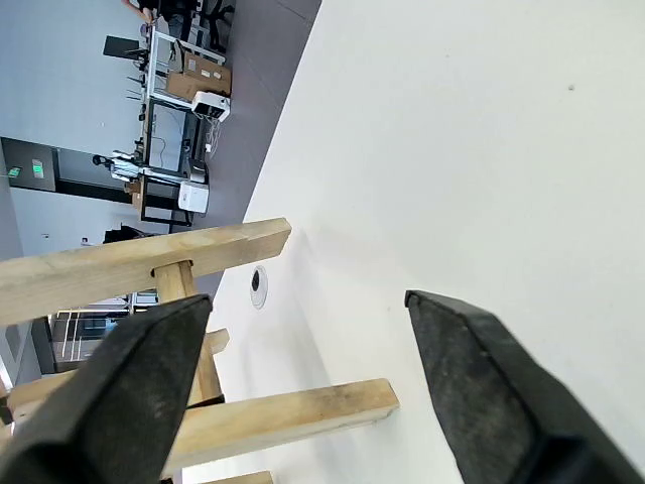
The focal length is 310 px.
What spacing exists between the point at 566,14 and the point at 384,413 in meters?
0.231

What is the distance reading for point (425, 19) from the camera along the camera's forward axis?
0.207 metres

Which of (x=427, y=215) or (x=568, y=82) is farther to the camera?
(x=427, y=215)

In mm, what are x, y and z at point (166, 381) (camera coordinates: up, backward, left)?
(-27, -73, 36)

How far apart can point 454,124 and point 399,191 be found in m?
0.050

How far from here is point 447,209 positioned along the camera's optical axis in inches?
7.18

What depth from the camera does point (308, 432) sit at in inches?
7.07

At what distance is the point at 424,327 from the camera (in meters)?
0.089

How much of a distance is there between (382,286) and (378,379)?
0.207 ft

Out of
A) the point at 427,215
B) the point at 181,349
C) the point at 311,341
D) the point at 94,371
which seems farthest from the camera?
the point at 311,341

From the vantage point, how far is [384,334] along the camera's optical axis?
215 millimetres

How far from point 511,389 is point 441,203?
15.0cm

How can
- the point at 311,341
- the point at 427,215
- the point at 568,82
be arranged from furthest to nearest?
1. the point at 311,341
2. the point at 427,215
3. the point at 568,82

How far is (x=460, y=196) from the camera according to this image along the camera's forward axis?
6.93 inches

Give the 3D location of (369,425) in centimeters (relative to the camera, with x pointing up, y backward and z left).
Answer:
(-11.2, -22.1, -3.8)

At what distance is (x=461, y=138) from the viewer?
0.587ft

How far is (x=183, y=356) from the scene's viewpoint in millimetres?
82

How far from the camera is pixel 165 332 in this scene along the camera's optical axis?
2.88 inches

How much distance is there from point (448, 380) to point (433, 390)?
0.039 feet

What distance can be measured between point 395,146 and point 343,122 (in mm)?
79

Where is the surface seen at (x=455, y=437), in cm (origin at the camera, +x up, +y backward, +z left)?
(-4.0, -7.3, -3.3)

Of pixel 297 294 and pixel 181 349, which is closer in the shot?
pixel 181 349

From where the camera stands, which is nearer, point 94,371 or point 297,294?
point 94,371
